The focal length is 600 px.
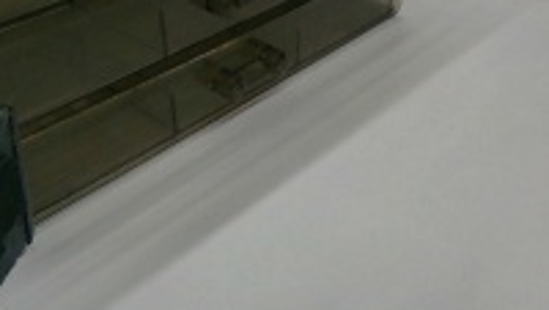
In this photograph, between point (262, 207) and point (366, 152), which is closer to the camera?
point (262, 207)

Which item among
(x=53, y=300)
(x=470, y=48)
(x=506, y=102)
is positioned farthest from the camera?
(x=470, y=48)

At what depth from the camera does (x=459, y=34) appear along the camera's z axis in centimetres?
30.6

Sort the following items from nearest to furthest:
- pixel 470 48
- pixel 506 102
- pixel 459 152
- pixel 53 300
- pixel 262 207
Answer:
pixel 53 300, pixel 262 207, pixel 459 152, pixel 506 102, pixel 470 48

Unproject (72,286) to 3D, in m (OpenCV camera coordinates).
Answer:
(-0.062, 0.041, 0.183)

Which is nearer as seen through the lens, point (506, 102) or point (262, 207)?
point (262, 207)

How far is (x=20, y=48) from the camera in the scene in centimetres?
17.0

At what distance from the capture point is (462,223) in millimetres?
204

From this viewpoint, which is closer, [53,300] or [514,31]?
[53,300]

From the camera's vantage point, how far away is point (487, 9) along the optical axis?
32.7 cm

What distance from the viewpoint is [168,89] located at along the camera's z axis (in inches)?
8.62

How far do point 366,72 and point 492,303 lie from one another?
0.13 meters

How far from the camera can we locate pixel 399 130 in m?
0.24

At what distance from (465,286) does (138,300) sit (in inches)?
3.92

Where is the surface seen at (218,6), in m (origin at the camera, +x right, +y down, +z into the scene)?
(-0.021, -0.054, 0.218)

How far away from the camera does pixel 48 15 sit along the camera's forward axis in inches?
6.73

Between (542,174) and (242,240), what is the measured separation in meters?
0.12

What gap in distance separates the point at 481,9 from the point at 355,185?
165 millimetres

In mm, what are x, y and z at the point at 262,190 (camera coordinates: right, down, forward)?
(-5, 13, 216)

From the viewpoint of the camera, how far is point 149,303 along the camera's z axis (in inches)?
7.03

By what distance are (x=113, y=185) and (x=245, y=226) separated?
53mm

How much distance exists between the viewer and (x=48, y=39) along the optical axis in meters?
0.17

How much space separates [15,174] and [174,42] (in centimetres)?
13.3
